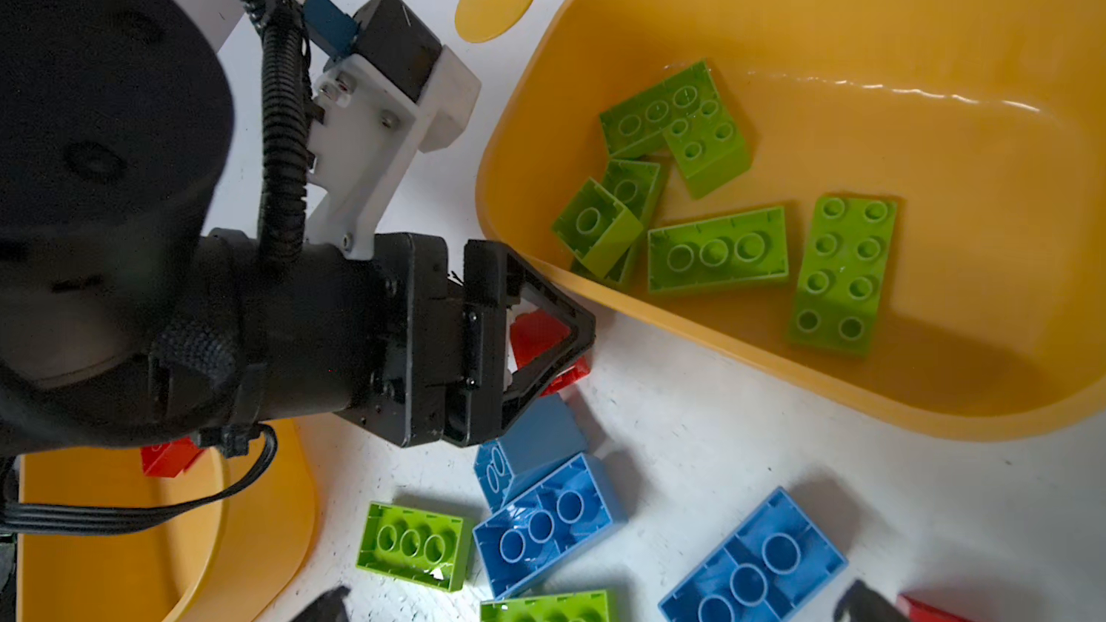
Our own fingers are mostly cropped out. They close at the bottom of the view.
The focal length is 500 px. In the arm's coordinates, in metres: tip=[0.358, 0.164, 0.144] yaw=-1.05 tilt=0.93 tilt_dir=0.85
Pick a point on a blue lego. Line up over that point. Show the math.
Blue lego: pixel (767, 570)
Going straight down, the gripper lands at: (712, 582)
Gap right in the image ≈ 0.021 m
Gap up in the image ≈ 0.004 m
Image right, in the arm's axes = (cos(yaw), sin(yaw)) = (cos(-1.05), sin(-1.05)) = (0.498, -0.867)
Image up, in the arm's axes = (-sin(yaw), cos(yaw)) = (0.867, 0.498)
Move = gap right × image right + gap up × image up = 0.021 × (0.498, -0.867) + 0.004 × (0.867, 0.498) = (0.014, -0.016) m
Target = tip + move = (0.358, 0.164) + (0.014, -0.016) = (0.372, 0.148) m
Length of the move = √(0.014² + (-0.016)²) = 0.021 m
Already lined up (within 0.02 m)? 0.021 ≥ 0.02, so no
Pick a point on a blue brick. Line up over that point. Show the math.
Blue brick: pixel (544, 437)
Going straight down, the gripper lands at: (712, 582)
Gap right in the image ≈ -0.070 m
Gap up in the image ≈ 0.055 m
Image right, in the arm's axes = (cos(yaw), sin(yaw)) = (cos(-1.05), sin(-1.05)) = (0.498, -0.867)
Image up, in the arm's axes = (-sin(yaw), cos(yaw)) = (0.867, 0.498)
Move = gap right × image right + gap up × image up = -0.070 × (0.498, -0.867) + 0.055 × (0.867, 0.498) = (0.013, 0.088) m
Target = tip + move = (0.358, 0.164) + (0.013, 0.088) = (0.371, 0.252) m
Length of the move = √(0.013² + 0.088²) = 0.089 m
Already lined up (within 0.02 m)? 0.089 ≥ 0.02, so no
